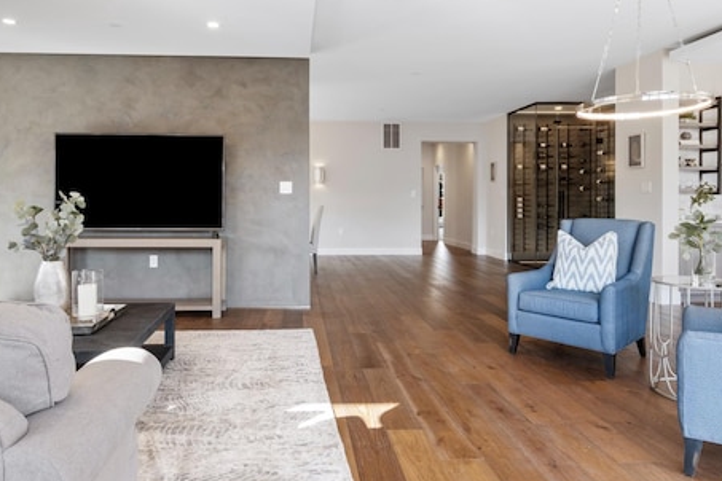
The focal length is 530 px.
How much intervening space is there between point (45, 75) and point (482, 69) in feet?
14.7

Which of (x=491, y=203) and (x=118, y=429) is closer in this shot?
(x=118, y=429)

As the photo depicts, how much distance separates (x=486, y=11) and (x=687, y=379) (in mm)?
2938

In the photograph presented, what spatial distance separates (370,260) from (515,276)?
5138 millimetres

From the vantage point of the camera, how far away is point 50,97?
15.2 ft

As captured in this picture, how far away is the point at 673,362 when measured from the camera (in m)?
3.71

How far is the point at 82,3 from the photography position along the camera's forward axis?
3.42 m

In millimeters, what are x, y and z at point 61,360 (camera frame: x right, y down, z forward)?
(-677, 271, 1168)

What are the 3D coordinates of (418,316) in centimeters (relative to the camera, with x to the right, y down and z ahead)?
(51, 68, 494)

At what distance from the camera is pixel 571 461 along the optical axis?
235cm

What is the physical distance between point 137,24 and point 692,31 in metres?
4.63

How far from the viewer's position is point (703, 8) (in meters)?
4.13

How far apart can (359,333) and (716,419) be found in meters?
2.53

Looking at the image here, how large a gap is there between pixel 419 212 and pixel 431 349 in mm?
6129

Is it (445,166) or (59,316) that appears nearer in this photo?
(59,316)

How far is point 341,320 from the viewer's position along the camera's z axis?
472 cm

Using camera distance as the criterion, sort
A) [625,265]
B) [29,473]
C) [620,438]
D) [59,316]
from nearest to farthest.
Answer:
[29,473]
[59,316]
[620,438]
[625,265]

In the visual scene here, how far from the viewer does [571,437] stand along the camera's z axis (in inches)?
101

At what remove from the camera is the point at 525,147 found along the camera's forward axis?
9063 millimetres

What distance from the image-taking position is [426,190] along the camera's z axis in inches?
515

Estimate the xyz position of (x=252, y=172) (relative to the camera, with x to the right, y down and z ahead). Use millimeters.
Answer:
(-1042, -651, 4961)

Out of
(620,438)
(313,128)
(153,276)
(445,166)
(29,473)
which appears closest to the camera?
(29,473)

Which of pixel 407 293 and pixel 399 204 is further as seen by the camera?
pixel 399 204
